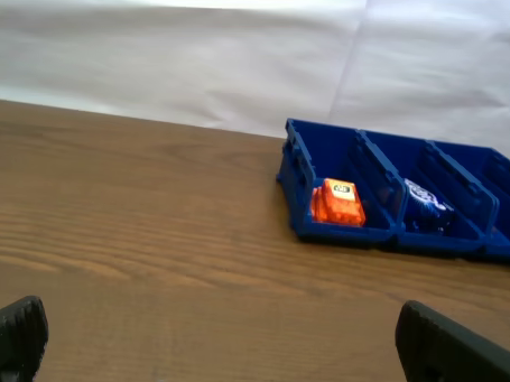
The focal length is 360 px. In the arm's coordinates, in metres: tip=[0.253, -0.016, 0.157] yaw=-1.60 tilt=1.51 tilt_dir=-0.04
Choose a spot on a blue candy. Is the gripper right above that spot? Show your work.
Blue candy: at (428, 204)
Where the gripper would land: below the picture
Offset right in the picture ≈ 0.243 m
Offset up in the picture ≈ 0.288 m
Picture right, in the arm's axes = (cos(yaw), sin(yaw)) = (cos(-1.60), sin(-1.60)) = (-0.029, -1.000)
Picture up, in the arm's axes = (-sin(yaw), cos(yaw)) = (1.000, -0.029)
Move = offset right * picture right + offset up * picture up = 0.243 * (-0.029, -1.000) + 0.288 * (1.000, -0.029) = (0.281, -0.251) m
New position = tip + move = (0.253, -0.016) + (0.281, -0.251) = (0.534, -0.267) m
Distance to move = sqrt(0.281^2 + (-0.251)^2) = 0.377 m
Lined up (within 0.02 m)? 0.377 >= 0.02, so no
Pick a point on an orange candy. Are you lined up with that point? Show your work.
Orange candy: at (337, 202)
Where the gripper would land: below the picture
Offset right in the picture ≈ 0.136 m
Offset up in the picture ≈ 0.271 m
Picture right, in the arm's axes = (cos(yaw), sin(yaw)) = (cos(-1.60), sin(-1.60)) = (-0.029, -1.000)
Picture up, in the arm's axes = (-sin(yaw), cos(yaw)) = (1.000, -0.029)
Move = offset right * picture right + offset up * picture up = 0.136 * (-0.029, -1.000) + 0.271 * (1.000, -0.029) = (0.267, -0.144) m
New position = tip + move = (0.253, -0.016) + (0.267, -0.144) = (0.520, -0.160) m
Distance to move = sqrt(0.267^2 + (-0.144)^2) = 0.303 m
Lined up (within 0.02 m)? 0.303 >= 0.02, so no
